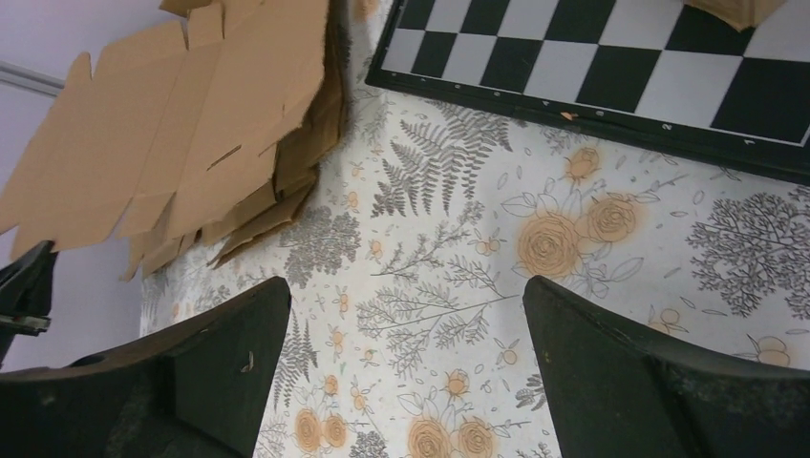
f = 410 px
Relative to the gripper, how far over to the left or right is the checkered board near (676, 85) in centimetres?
Right 13.9 cm.
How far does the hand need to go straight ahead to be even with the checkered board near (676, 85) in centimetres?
About 11.2 cm.
